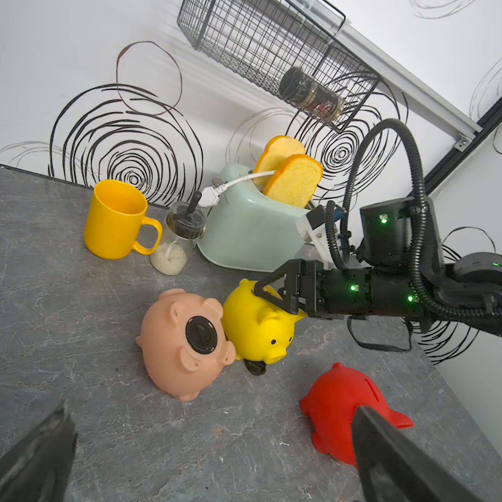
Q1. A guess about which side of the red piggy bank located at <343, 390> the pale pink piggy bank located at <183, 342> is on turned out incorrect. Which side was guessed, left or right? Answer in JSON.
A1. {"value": "right"}

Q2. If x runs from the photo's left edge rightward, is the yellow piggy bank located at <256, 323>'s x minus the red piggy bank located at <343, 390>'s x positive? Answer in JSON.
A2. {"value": "no"}

